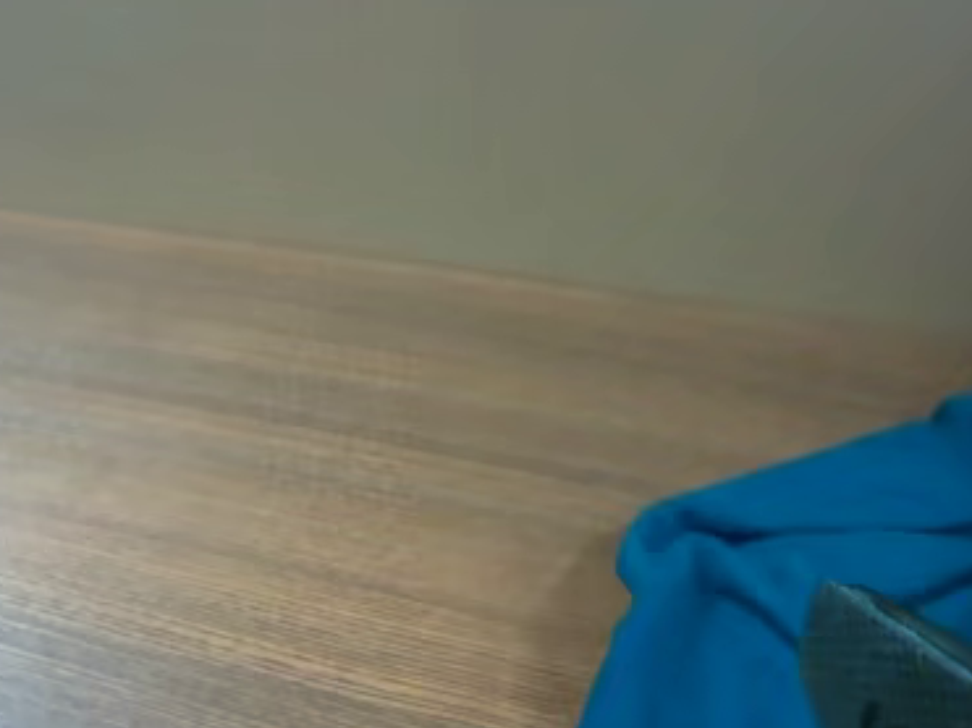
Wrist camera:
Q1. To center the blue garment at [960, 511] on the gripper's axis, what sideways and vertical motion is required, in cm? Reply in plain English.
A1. Move the gripper 23.8 cm to the right and 16.3 cm down.

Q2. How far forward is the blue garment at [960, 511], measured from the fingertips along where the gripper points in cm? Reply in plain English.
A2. It's 23.0 cm.

